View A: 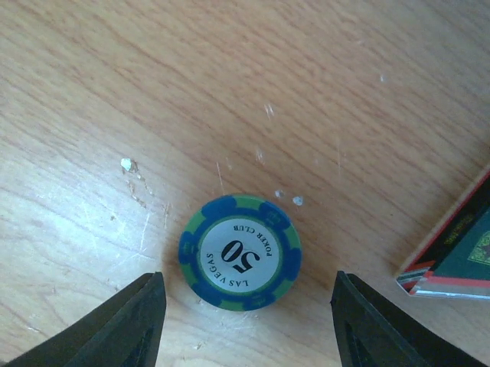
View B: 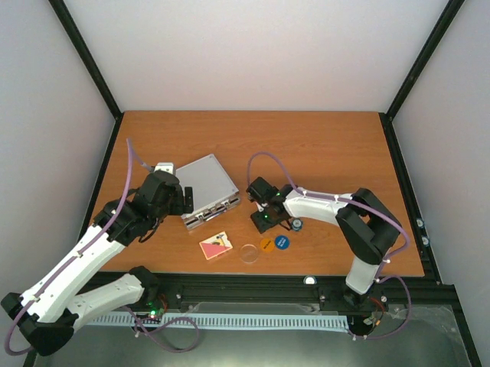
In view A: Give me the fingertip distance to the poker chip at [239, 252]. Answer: 12 millimeters
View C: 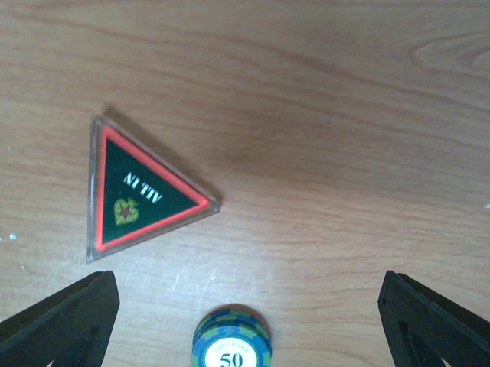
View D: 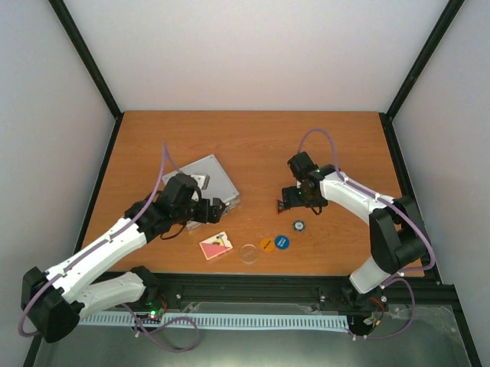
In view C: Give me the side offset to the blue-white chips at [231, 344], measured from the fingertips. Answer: 9 millimeters to the left
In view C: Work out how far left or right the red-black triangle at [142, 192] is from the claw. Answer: 50 millimeters to the left
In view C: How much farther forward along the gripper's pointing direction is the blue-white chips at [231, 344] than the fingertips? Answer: 26 millimeters
